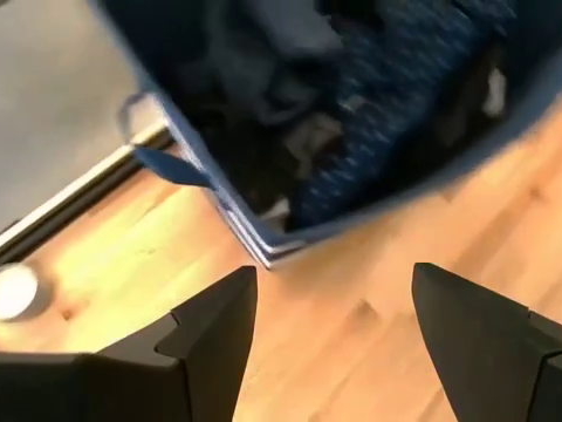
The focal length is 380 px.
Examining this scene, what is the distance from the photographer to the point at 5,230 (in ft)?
1.543

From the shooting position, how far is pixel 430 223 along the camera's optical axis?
51.2 cm

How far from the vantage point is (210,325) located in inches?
2.70

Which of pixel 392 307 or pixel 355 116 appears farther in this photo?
pixel 392 307

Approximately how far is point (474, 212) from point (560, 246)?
5.24 inches

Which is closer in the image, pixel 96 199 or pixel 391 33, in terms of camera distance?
pixel 391 33

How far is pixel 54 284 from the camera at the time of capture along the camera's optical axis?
457 mm

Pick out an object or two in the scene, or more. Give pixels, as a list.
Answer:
- bin [272, 240]

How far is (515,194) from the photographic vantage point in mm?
540

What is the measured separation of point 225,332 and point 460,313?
4.9 cm

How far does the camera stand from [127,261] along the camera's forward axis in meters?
0.471

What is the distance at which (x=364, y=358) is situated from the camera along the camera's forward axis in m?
0.452

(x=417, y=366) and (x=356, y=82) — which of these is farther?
(x=417, y=366)

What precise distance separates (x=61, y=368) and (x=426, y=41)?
0.344m

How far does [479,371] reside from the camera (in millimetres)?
71

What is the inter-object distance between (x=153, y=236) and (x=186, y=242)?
0.137ft

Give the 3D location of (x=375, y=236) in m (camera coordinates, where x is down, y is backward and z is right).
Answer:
(0.034, -0.503, 0.127)

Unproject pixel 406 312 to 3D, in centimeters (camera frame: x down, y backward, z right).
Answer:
(12.8, -47.2, 16.0)
